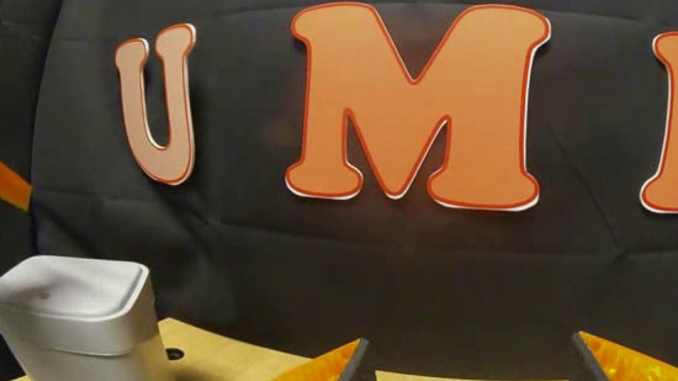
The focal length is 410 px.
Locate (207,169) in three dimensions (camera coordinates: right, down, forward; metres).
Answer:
(-0.225, -0.036, 0.644)

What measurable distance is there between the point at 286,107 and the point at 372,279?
1.024 ft

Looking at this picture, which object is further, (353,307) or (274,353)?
(274,353)

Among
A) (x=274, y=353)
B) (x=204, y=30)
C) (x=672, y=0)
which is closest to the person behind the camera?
(x=672, y=0)

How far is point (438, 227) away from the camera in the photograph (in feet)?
1.699

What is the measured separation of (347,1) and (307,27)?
0.234 ft

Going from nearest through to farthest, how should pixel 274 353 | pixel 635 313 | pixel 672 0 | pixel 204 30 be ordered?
pixel 672 0, pixel 635 313, pixel 204 30, pixel 274 353

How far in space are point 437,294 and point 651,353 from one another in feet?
1.306

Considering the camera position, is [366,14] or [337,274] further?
[337,274]

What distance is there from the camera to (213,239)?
0.676 m

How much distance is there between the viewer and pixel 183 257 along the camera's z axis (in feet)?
2.343

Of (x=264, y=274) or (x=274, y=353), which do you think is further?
(x=274, y=353)

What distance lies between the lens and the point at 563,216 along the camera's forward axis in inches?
17.91

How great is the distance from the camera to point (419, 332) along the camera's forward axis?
0.584 meters

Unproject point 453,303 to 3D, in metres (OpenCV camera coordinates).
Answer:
(0.160, 0.194, 0.546)

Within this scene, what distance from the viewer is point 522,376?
55.5 cm

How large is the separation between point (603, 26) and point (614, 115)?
143 millimetres

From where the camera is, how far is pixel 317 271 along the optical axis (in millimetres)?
611

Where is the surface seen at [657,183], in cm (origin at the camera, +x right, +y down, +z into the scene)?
(41.6, -0.5, 39.7)

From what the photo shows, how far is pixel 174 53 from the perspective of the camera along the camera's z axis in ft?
1.988

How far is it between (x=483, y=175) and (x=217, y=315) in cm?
59.6

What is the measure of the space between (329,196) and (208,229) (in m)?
0.258

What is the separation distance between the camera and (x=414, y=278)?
553 mm
